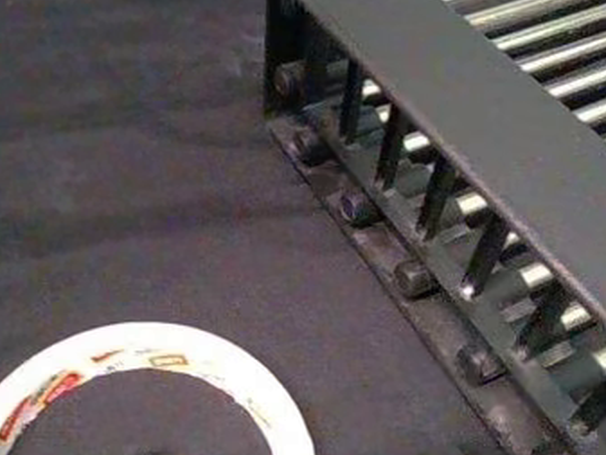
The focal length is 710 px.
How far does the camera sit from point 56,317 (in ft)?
0.70

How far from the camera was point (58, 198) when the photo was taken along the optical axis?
0.24 meters

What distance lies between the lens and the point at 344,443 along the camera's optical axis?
19.2cm

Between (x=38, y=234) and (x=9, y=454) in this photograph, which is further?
(x=38, y=234)

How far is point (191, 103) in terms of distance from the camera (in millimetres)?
281

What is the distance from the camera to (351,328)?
8.52 inches

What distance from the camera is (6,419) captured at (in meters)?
0.18

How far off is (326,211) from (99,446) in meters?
0.11

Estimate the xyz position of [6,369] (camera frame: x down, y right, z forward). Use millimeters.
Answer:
(41, -87, 200)

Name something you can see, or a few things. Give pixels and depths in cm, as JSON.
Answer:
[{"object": "black box", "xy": [542, 173], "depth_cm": 13.9}, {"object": "white tape", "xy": [130, 346], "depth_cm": 19.8}]

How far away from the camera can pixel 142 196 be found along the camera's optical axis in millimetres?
247

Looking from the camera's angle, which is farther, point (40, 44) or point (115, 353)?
point (40, 44)

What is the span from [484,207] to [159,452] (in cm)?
12.8

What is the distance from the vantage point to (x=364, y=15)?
17.2cm

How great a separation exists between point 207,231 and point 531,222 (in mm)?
130

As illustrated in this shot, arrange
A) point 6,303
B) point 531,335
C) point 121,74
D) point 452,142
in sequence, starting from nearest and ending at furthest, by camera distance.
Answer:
1. point 452,142
2. point 531,335
3. point 6,303
4. point 121,74

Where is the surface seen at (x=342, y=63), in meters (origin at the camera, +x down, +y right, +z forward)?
(-0.057, 0.014, 0.252)
